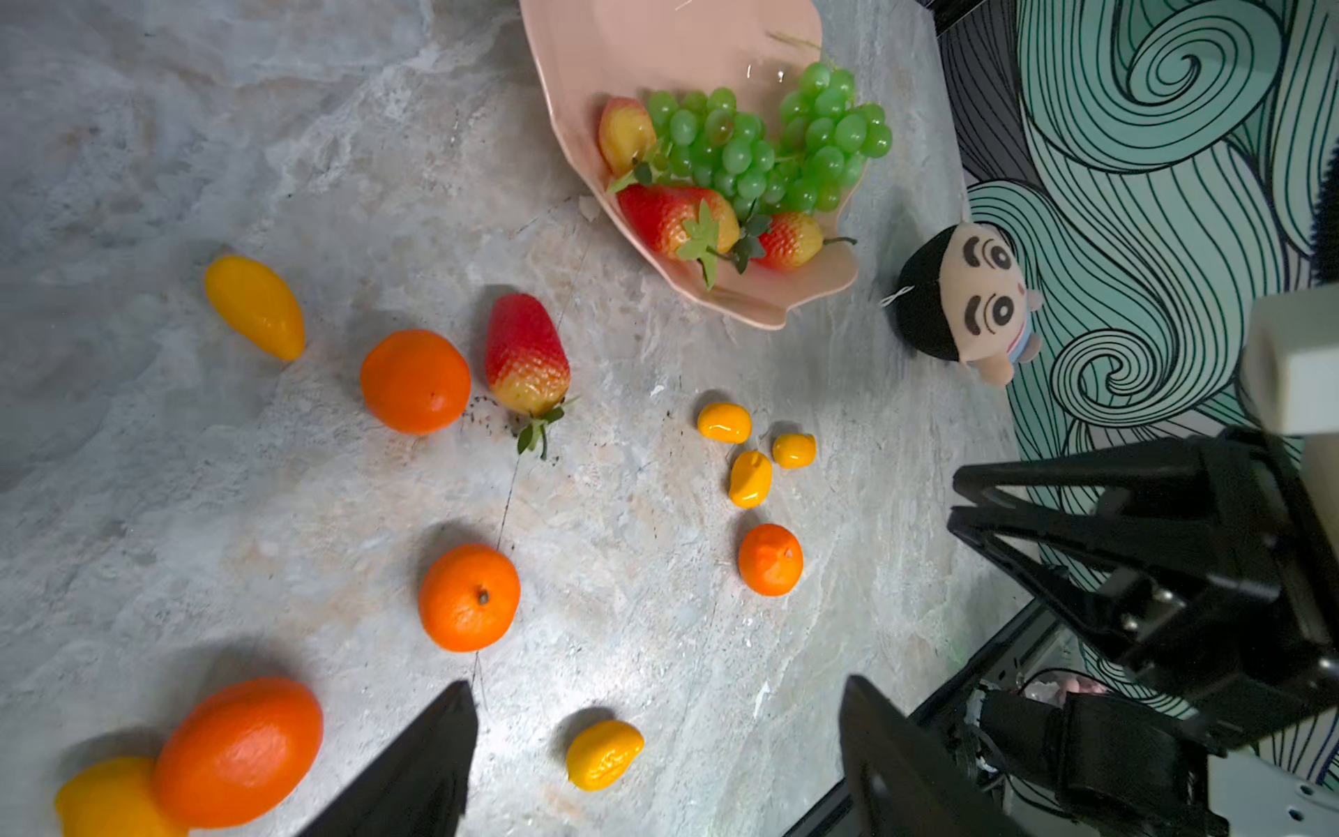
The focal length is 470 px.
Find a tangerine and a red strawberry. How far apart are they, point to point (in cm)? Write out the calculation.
Tangerine: pixel (415, 370), depth ≈ 19.5 cm
Red strawberry: pixel (527, 370), depth ≈ 21.9 cm
Difference in the image plane ≈ 4.0 cm
Depth difference = 21.9 − 19.5 = 2.4 cm
Straight-line distance = √(difference in the image plane² + depth difference²) = √(4.0² + 2.4²) = 4.7 cm
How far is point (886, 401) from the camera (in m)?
0.43
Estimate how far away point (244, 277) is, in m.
0.17
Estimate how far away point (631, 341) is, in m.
0.29
